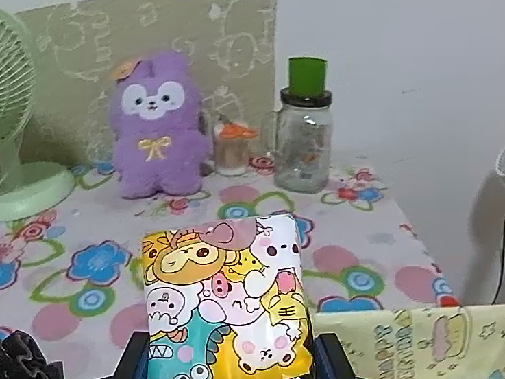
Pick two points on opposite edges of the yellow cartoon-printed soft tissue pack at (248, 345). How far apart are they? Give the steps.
Actual size ≈ 4.4 cm
Edges: (149, 358), (310, 338)
Size in the image = √((310 − 149)² + (358 − 338)²) = 162 px
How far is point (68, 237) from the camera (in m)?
0.525
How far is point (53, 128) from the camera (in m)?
0.687
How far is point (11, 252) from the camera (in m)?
0.499
